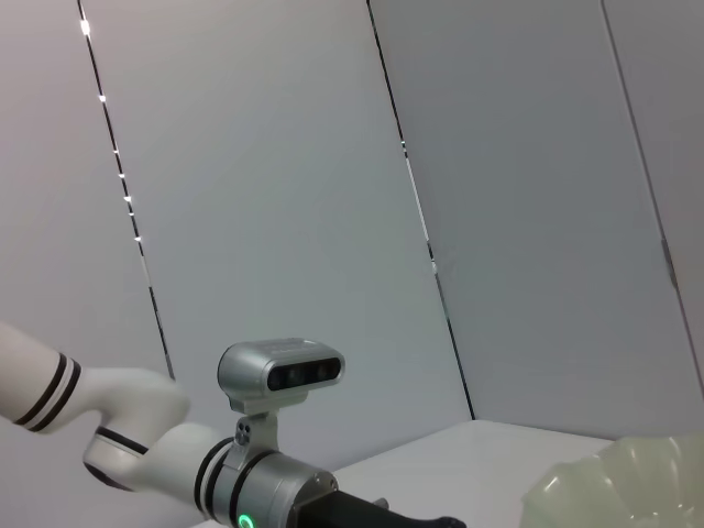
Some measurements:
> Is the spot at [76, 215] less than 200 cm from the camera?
yes
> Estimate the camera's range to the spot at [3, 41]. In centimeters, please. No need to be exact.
85 cm
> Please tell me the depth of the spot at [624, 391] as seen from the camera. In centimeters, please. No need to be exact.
74 cm
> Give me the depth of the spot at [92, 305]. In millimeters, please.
851 mm
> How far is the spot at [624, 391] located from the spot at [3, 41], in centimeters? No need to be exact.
86 cm
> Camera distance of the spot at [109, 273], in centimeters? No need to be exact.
86 cm
